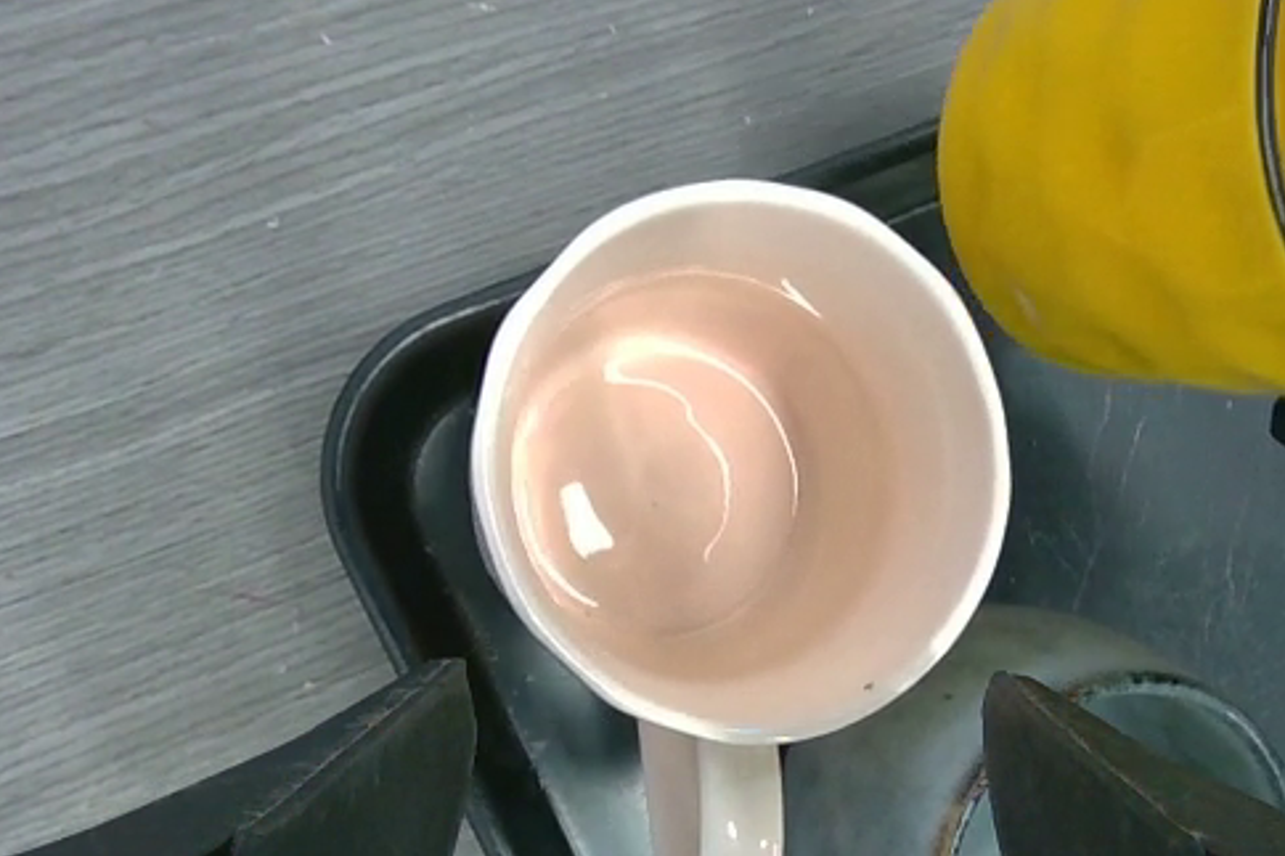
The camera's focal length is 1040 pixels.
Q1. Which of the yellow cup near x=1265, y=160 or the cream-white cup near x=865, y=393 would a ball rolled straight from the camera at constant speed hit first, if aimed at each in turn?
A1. the yellow cup

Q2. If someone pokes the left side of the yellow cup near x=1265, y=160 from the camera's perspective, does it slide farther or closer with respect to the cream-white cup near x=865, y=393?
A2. farther

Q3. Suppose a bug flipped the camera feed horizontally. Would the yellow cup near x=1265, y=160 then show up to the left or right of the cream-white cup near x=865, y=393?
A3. left

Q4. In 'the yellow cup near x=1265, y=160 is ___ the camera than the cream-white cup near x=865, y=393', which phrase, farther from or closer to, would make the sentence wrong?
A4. farther from

